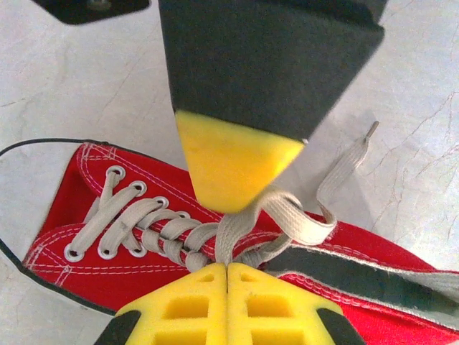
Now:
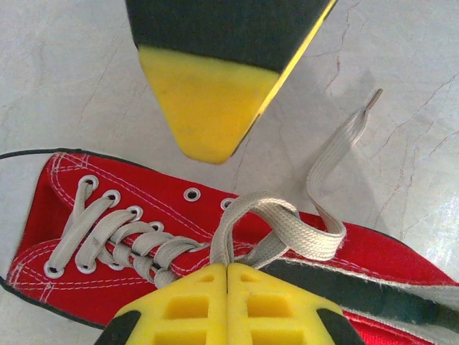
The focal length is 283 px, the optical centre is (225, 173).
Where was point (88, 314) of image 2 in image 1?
[103, 300]
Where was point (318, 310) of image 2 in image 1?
on the gripper
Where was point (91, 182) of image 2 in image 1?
[118, 172]
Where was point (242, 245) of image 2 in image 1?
[266, 234]
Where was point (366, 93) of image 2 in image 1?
[363, 120]
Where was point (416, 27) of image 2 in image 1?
[404, 70]
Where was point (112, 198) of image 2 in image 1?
[139, 188]
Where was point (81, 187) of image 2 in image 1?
[109, 175]
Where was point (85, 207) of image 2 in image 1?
[113, 194]
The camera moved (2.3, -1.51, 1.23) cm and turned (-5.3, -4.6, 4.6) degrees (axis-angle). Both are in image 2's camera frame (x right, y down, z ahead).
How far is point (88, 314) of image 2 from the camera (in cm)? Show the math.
Match in image 1: (103, 300)
Lens distortion: small
With the camera's turn undone = (103, 300) rotated by (5.3, 4.6, -4.6) degrees = (142, 274)
Disparity in x = 142 - 88 = 54 px
Pixels from centre = 142 - 225 = -83 px
Depth = (focal length * move right - pixels from centre * move ahead) / disparity = (283 * 2.3 - (-83) * 1.23) / 54 = (650.9 - (-102.09)) / 54 = 752.99 / 54 = 13.9 cm
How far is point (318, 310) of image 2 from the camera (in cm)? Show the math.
Match in image 1: it moves with the camera, so can't triangulate
Depth by eye ~ 6.2 cm
